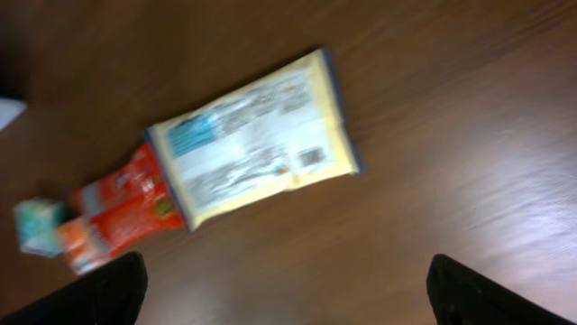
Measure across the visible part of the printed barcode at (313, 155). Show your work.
Physical size ≈ 2.5 cm
Edges: (300, 160), (322, 153)
Apparent size = √((322 - 300)² + (160 - 153)²) = 23 px
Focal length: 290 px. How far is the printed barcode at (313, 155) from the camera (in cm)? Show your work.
Depth = focal length × physical size / apparent size = 290 × 2.5 / 23 = 31.5 cm
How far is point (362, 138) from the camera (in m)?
0.329
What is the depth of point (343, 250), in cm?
36.2
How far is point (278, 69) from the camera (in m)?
0.331
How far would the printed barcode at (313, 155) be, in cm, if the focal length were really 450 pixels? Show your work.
Depth = focal length × physical size / apparent size = 450 × 2.5 / 23 = 48.9 cm
